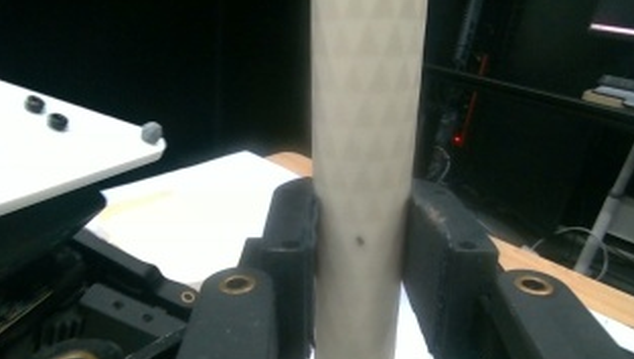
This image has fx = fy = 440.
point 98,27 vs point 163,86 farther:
point 163,86
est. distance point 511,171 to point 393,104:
187.4cm
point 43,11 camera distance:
93.5cm
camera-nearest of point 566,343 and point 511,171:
point 566,343
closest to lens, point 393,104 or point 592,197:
point 393,104
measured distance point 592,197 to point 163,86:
149.7cm
